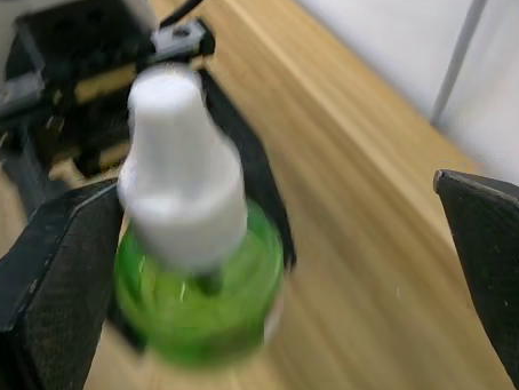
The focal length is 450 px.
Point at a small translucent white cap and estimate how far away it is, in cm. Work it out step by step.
Position in the image: (182, 181)
Opposite edges: (120, 199), (232, 144)
Apparent span = √((232 - 120)² + (199 - 144)²) = 125 px
Physical span ≈ 2.5 cm
Distance from the camera = focal length × physical span / apparent span = 450 × 2.5 / 125 = 9.0 cm
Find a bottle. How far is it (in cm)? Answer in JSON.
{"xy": [199, 253], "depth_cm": 9.1}
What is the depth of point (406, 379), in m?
0.211
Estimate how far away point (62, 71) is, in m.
0.125
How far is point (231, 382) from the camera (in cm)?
21.2
